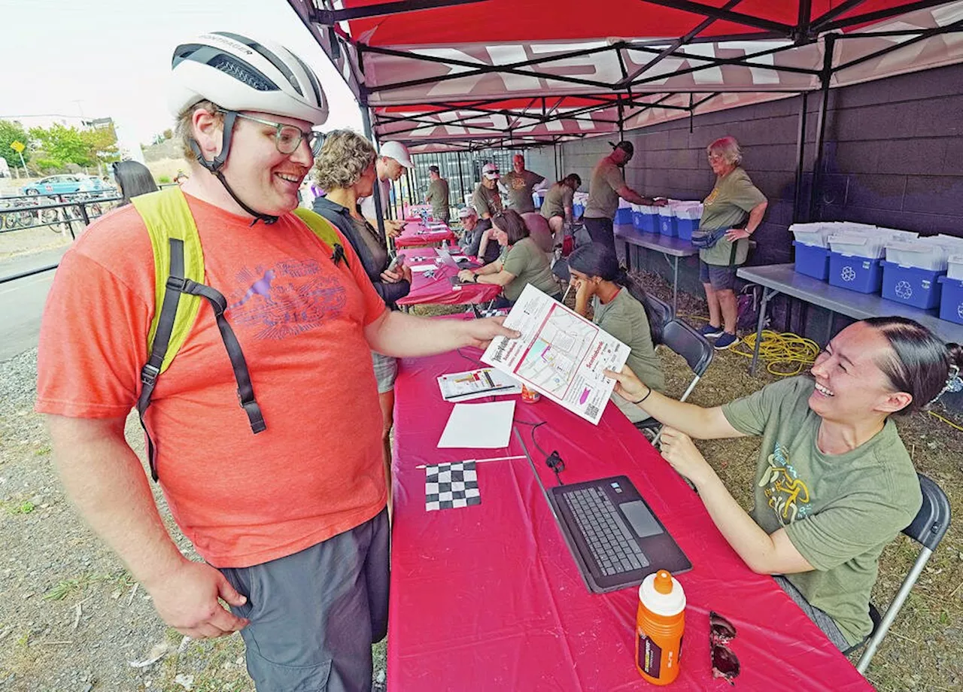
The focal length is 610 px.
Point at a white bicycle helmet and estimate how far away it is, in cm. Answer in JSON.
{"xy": [244, 77], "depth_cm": 94.4}
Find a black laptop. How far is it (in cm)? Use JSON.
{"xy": [615, 533], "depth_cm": 122.7}
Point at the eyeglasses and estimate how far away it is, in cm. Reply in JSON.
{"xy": [289, 136], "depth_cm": 100.6}
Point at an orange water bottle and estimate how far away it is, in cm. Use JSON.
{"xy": [660, 627], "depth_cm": 88.5}
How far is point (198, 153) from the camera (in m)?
0.982
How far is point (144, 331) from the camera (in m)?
0.900
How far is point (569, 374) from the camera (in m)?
1.481
